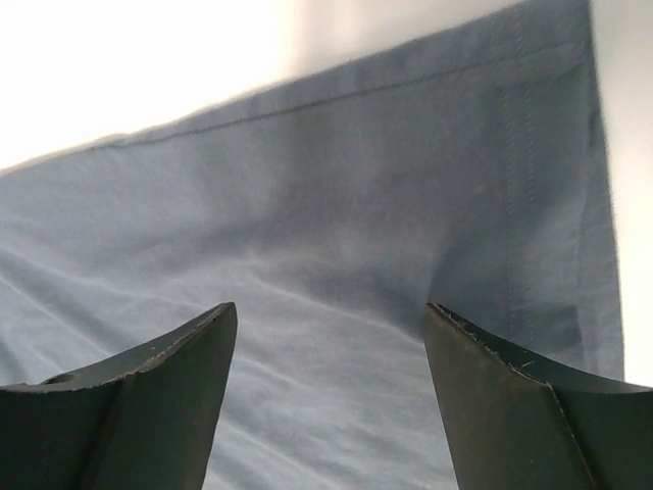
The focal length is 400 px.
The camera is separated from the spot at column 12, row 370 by 399 mm.
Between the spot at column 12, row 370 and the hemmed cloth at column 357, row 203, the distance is 433 mm.
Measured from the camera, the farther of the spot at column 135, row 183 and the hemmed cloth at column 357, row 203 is the spot at column 135, row 183.
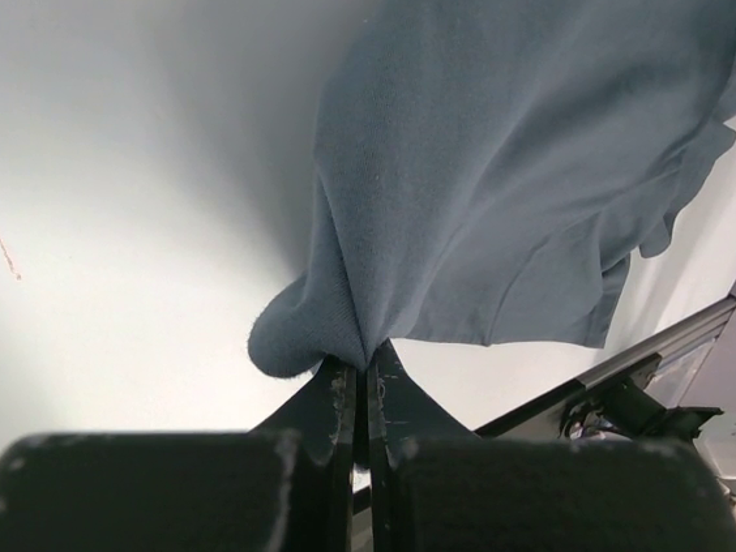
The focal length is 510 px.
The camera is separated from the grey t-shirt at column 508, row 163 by 333 mm.
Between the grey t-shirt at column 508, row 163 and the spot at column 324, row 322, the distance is 251 mm.
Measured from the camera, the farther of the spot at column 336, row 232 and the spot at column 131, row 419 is the spot at column 131, row 419.
